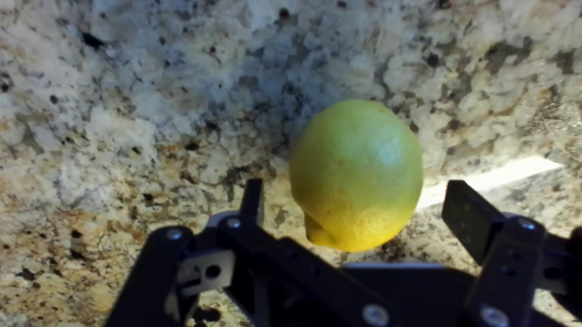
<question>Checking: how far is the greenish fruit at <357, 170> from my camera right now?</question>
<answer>13.0 cm, roughly.</answer>
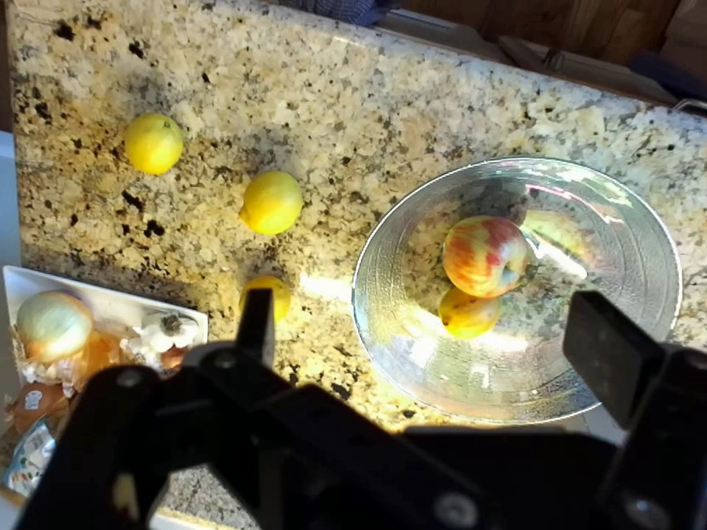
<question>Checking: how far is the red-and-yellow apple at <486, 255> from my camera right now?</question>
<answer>51.4 cm, roughly.</answer>
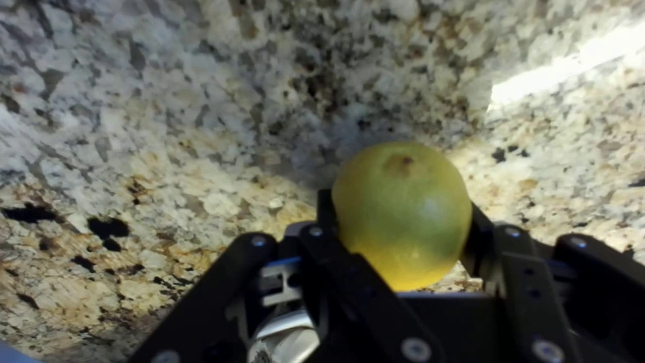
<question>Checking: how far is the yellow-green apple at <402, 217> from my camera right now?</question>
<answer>12.5 cm, roughly.</answer>
